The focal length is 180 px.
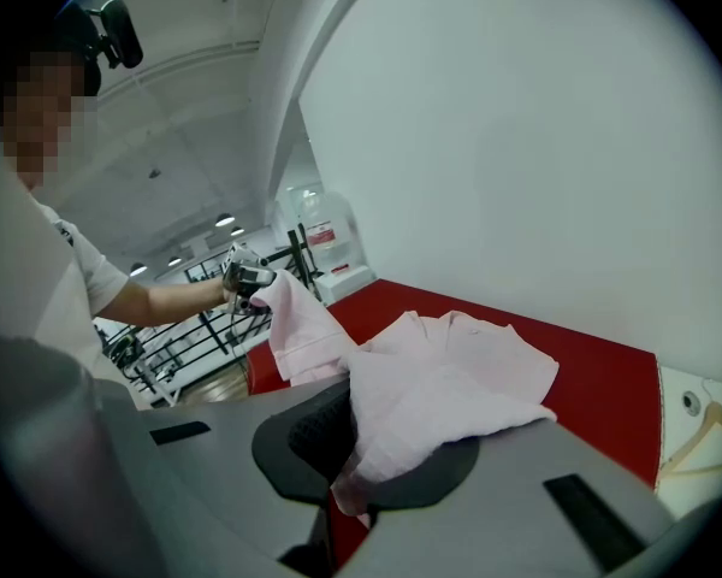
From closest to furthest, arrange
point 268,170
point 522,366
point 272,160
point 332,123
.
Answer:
1. point 522,366
2. point 332,123
3. point 272,160
4. point 268,170

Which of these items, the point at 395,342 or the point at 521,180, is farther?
the point at 395,342

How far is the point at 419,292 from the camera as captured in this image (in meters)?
0.779

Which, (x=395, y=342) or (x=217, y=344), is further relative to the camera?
(x=217, y=344)

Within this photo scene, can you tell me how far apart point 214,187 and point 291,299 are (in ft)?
15.272

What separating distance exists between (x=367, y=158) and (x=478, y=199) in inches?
20.88

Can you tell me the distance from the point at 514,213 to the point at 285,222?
4570 millimetres

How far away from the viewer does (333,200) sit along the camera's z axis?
0.922 meters

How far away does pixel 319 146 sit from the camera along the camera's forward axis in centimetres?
98.2

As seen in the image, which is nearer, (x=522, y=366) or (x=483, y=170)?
(x=522, y=366)

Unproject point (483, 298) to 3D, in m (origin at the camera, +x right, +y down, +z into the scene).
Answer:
(0.412, 0.033, 0.544)

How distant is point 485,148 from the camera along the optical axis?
33.3 cm

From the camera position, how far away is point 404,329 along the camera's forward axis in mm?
563

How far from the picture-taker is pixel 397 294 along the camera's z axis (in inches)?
32.40

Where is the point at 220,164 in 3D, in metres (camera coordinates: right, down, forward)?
(-2.586, -2.240, 2.466)

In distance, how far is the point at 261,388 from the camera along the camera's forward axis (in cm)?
52.5

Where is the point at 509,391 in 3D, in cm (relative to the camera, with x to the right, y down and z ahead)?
(29.2, 20.8, 27.0)

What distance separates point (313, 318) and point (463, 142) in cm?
57.2

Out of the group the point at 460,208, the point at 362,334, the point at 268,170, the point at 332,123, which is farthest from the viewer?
the point at 268,170

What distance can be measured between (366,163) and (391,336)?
746 mm

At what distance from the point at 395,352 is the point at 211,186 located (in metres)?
4.693

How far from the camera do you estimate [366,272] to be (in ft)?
3.463

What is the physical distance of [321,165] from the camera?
1.067m
